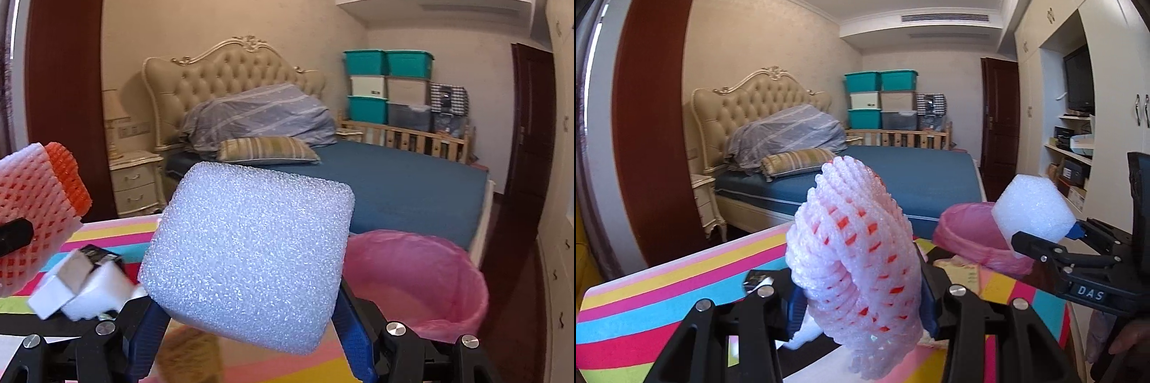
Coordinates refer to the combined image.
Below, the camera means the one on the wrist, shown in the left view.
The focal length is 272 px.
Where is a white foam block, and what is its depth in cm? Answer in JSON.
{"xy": [249, 256], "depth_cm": 8.9}
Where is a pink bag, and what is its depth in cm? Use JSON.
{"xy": [425, 278], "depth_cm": 38.0}
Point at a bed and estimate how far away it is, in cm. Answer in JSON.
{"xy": [403, 190], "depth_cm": 105.9}
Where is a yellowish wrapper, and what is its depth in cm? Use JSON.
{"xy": [192, 366], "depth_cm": 16.9}
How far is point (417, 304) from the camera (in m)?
0.385
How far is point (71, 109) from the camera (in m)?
0.677
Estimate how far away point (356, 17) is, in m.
3.195
